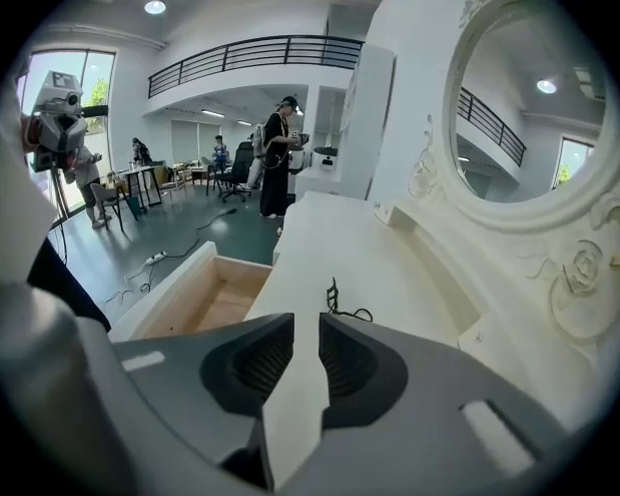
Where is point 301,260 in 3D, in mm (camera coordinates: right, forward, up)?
(-16, 296, -24)

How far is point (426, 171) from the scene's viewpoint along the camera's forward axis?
41.4 centimetres

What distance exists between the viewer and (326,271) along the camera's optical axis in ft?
0.904

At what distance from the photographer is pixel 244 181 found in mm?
2639

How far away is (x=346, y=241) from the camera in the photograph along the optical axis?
37.0 centimetres

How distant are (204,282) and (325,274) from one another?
11.10 inches

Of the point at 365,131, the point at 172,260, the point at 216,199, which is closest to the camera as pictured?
the point at 365,131

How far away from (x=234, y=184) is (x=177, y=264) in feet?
6.962

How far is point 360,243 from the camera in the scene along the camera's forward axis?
1.214 ft

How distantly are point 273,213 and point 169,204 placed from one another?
7.220 ft

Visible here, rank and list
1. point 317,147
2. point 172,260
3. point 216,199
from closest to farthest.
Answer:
point 172,260, point 317,147, point 216,199

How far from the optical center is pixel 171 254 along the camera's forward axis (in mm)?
1273

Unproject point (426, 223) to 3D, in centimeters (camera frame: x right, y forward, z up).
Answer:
(28.0, 31.2, 5.6)

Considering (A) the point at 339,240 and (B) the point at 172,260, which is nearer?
(A) the point at 339,240

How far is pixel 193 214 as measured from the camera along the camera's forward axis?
2.019 metres

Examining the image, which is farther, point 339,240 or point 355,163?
point 355,163

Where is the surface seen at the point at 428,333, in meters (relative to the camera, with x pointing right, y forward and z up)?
(0.175, 0.176, -0.128)

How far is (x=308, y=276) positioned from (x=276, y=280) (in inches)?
2.17

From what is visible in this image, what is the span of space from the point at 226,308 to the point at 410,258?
0.457 metres

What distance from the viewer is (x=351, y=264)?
300 millimetres

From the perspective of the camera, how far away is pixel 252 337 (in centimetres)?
6.5

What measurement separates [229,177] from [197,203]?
78.3 cm
